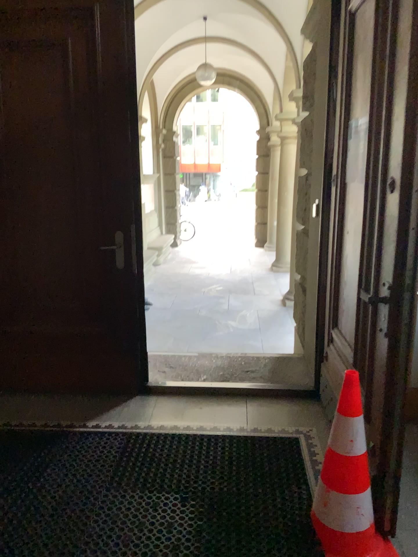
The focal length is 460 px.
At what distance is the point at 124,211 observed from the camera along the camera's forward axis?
293 cm

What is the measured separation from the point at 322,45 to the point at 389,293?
6.16ft

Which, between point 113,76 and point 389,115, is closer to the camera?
point 389,115

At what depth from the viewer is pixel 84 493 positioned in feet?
7.18

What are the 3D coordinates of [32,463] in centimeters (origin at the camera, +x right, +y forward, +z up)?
(-92, 243, -100)

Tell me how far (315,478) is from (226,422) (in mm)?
944

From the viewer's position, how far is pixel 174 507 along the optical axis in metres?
2.10

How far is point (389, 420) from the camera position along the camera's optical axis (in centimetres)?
178

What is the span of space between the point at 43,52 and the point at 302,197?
1906 millimetres

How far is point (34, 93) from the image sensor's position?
2844 millimetres

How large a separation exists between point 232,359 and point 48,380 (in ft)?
4.63

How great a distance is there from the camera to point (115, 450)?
2.54 metres

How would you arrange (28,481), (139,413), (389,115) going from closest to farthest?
(389,115) → (28,481) → (139,413)

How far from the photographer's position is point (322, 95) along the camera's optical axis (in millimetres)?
3020

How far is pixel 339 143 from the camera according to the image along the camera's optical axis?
2322 millimetres

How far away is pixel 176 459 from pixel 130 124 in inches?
77.2

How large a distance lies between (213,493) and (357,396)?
2.95 feet

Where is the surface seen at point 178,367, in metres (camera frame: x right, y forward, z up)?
(-0.23, 3.55, -0.73)

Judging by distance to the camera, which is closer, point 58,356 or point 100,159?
point 100,159

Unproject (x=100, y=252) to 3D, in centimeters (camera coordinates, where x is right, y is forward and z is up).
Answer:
(-70, 302, 13)

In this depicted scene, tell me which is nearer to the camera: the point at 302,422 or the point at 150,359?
the point at 302,422

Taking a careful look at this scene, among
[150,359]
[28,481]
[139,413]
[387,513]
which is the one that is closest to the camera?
[387,513]

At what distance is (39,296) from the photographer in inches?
122
